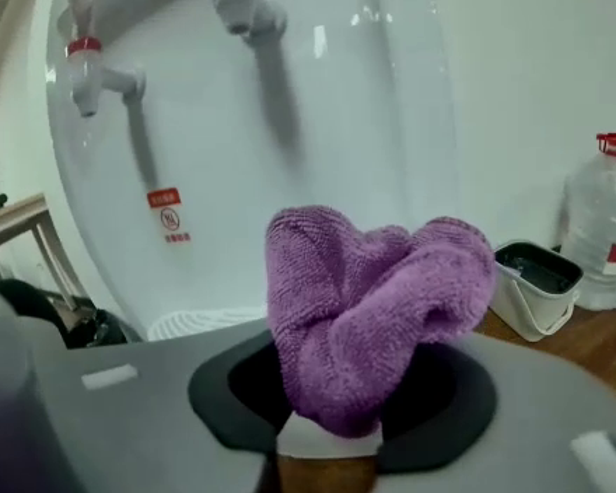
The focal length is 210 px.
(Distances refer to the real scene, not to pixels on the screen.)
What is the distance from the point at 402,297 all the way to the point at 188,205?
0.144 meters

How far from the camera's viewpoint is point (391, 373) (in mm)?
66

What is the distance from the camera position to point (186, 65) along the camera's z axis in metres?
0.097

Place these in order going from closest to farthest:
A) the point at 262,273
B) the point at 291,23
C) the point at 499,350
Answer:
the point at 499,350, the point at 291,23, the point at 262,273

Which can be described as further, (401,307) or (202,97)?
(202,97)

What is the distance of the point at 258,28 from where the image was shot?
0.271 feet

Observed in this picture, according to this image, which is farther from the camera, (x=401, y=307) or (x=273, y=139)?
(x=273, y=139)

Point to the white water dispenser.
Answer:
(371, 81)

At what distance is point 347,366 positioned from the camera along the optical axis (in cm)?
7.1

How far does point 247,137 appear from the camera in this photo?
0.371 feet

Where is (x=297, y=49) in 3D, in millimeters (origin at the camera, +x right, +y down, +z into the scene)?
(-10, -104, 86)

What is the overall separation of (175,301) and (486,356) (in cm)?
22.3

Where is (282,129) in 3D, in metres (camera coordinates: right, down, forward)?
(-0.016, -0.065, 0.108)

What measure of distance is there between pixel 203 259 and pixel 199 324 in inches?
2.47

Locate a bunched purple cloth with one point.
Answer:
[370, 301]

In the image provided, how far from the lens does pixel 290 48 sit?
86mm

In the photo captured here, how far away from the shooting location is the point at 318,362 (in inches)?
2.96

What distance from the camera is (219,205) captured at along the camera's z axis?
5.37 inches

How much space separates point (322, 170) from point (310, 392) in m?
0.108
